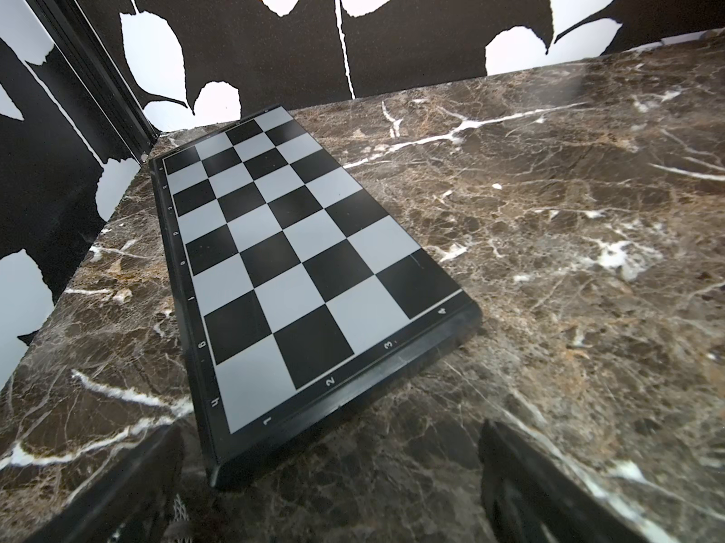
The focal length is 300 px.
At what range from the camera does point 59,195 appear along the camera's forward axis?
0.277 metres

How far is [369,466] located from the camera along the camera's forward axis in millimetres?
145

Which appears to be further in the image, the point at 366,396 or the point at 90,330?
the point at 90,330

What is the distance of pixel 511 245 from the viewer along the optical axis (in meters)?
0.214

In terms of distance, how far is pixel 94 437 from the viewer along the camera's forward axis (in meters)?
0.157

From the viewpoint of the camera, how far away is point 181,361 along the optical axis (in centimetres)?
18.0

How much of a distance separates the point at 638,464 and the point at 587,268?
97 millimetres

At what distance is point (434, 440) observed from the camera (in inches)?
5.91

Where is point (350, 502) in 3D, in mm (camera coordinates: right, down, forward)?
(-6, 96, 138)

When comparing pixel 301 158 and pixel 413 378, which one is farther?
pixel 301 158

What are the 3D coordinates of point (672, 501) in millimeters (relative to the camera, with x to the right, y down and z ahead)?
(118, 83, 136)

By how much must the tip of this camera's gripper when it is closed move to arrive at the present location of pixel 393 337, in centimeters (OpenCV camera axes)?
(2.6, -1.9, 5.4)

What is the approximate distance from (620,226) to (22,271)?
1.544ft

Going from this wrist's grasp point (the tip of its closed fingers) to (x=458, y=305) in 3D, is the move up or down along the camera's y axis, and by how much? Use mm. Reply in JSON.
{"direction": "up", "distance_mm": 33}

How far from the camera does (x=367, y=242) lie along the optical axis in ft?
0.610

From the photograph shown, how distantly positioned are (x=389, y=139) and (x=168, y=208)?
0.206 metres

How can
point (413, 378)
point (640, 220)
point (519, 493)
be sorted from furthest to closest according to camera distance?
point (640, 220) → point (413, 378) → point (519, 493)

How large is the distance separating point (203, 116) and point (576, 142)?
41.2 centimetres

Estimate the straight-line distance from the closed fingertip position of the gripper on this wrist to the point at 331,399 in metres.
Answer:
0.040

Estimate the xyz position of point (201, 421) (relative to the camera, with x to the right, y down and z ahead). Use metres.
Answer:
(-0.074, 0.064, 0.133)

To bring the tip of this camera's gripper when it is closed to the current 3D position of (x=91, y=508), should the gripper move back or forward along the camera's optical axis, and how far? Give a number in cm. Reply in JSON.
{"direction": "back", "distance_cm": 3.7}

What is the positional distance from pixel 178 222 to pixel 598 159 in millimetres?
321

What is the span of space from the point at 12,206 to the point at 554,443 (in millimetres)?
426

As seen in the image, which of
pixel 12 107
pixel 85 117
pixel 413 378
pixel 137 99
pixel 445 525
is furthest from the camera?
pixel 137 99

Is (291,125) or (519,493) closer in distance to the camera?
(519,493)

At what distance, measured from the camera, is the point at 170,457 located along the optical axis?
85mm

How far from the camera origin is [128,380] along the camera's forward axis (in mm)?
175
